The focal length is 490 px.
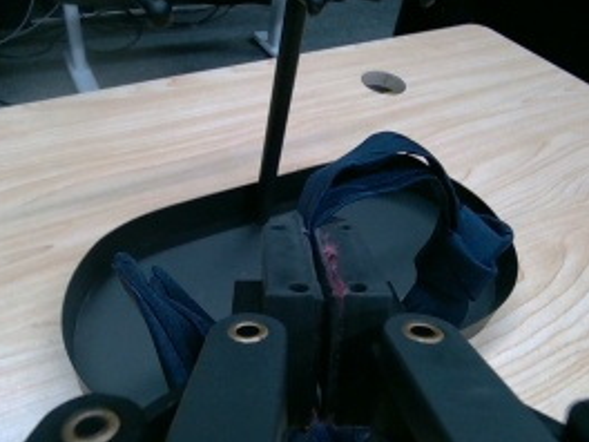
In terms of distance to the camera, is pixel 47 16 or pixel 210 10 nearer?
pixel 47 16

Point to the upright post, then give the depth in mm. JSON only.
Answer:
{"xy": [282, 103], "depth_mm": 280}

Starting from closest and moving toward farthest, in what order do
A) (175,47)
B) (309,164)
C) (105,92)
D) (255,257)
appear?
(255,257), (309,164), (105,92), (175,47)

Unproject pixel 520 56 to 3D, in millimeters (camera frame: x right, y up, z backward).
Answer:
(287, 209, -639)

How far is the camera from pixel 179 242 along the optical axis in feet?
1.074

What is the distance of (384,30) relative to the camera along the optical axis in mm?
2202

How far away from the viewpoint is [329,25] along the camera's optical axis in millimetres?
2139

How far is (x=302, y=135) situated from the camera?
44.5 cm

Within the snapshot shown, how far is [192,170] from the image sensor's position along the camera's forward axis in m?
0.387

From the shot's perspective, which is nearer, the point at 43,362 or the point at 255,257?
the point at 43,362

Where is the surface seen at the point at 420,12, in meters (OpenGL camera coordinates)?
(0.381, 0.637, -1.515)

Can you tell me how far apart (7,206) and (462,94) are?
460mm

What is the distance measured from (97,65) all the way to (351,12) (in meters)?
1.219

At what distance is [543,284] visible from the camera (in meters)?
0.361

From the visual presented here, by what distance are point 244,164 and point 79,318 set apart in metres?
0.186

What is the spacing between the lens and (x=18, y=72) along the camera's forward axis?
5.056 feet

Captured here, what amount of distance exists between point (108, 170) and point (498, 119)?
392 mm

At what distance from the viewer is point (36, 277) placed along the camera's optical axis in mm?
293
